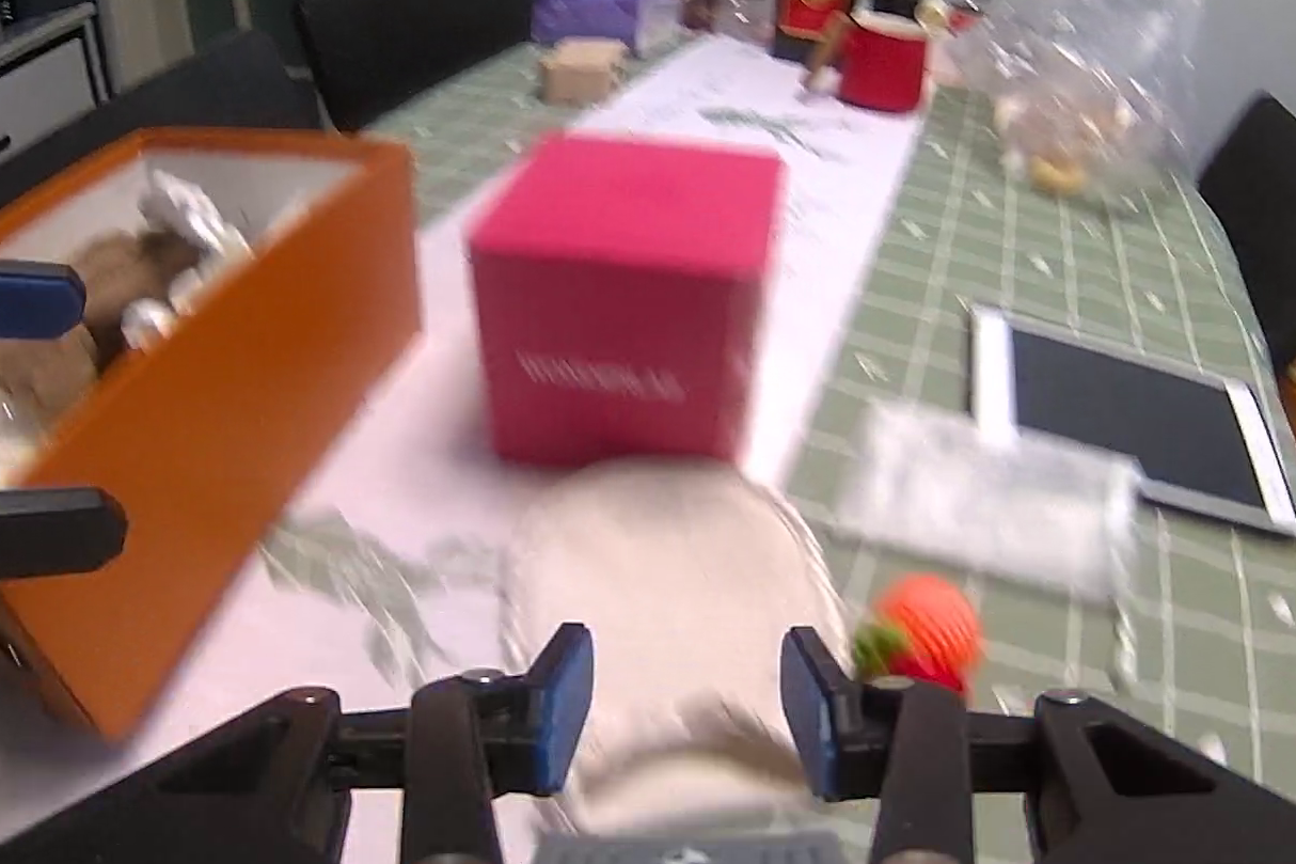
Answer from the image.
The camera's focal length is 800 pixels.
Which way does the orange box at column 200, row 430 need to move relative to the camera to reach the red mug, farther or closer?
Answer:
Farther
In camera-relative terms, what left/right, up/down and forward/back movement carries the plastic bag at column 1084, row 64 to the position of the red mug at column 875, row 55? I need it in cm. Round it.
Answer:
16 centimeters left; 5 centimeters up; 13 centimeters forward
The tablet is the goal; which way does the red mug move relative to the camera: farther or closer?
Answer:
Closer
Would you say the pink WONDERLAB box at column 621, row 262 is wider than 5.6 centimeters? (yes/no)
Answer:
Yes
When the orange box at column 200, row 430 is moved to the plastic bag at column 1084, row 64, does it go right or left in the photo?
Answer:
Right
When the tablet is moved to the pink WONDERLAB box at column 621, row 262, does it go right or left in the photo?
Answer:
Left
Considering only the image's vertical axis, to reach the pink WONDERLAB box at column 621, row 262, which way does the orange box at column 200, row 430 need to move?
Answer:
Up
